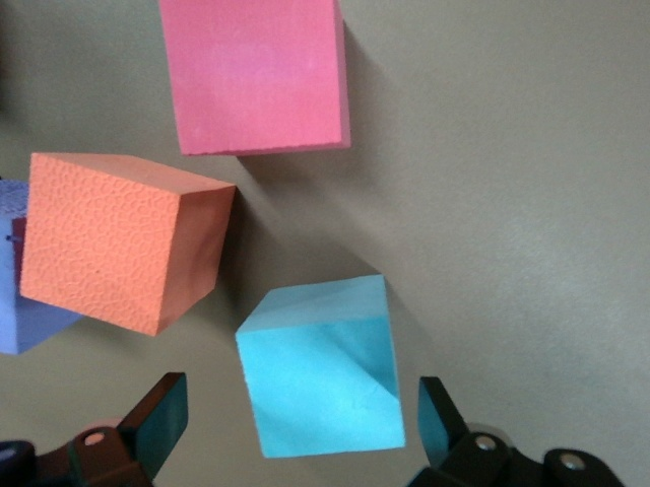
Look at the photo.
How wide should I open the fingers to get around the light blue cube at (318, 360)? 6 centimeters.
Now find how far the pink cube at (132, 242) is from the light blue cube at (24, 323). 7 centimeters.
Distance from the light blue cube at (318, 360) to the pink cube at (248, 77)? 11 centimeters.
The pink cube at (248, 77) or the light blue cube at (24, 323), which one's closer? The pink cube.
